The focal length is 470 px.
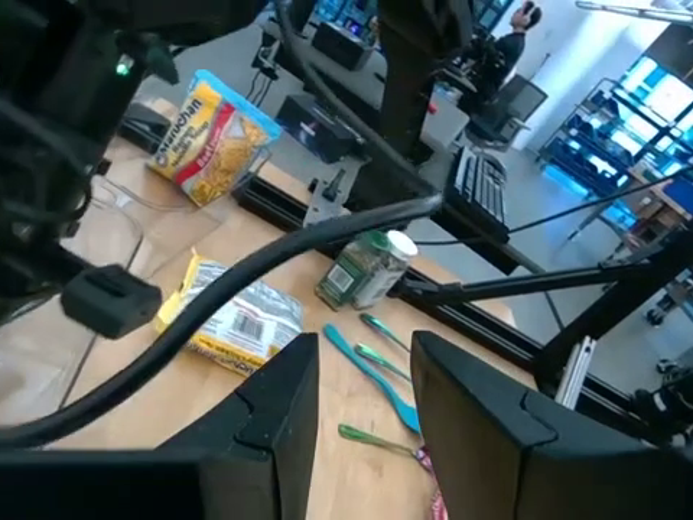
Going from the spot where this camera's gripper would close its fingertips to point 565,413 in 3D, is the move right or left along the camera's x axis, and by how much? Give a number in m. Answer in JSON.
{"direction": "right", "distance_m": 0.027}

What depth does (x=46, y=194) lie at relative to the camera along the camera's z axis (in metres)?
0.219

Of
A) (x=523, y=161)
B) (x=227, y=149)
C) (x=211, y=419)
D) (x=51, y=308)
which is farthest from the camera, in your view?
(x=523, y=161)

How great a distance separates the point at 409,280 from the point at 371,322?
0.122 metres

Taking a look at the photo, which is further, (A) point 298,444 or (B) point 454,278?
(B) point 454,278

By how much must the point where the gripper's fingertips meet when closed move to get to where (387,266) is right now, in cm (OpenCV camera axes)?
(4.5, -1.2, 45.8)

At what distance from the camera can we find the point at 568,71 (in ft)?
16.568

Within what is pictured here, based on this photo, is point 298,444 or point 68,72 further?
point 68,72

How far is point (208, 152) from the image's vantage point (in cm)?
55.6

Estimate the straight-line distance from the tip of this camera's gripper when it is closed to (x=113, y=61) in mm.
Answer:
194

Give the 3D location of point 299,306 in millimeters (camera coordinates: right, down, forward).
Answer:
(-51, 51, 502)

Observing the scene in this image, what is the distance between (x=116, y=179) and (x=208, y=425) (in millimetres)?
550

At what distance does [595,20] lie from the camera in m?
4.897

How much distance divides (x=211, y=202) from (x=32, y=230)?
0.363 m

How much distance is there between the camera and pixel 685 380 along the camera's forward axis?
0.781m

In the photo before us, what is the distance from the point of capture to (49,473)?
0.034 metres

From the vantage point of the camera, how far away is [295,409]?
0.071 meters

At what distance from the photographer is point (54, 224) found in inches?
9.08

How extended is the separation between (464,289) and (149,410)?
47.7 centimetres

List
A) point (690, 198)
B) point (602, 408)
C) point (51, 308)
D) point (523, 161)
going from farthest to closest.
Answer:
point (523, 161) → point (690, 198) → point (602, 408) → point (51, 308)

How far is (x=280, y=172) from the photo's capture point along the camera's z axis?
786 mm

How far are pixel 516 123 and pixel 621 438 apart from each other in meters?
5.500

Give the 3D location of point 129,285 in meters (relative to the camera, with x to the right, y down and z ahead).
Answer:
(-0.113, 0.013, 0.235)

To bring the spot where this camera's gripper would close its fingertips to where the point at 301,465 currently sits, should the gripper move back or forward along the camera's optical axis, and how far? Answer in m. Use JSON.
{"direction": "back", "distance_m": 0.032}

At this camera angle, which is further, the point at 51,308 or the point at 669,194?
the point at 669,194

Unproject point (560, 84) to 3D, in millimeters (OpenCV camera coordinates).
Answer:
(2271, -1865, 5105)

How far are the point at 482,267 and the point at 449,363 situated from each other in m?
0.881
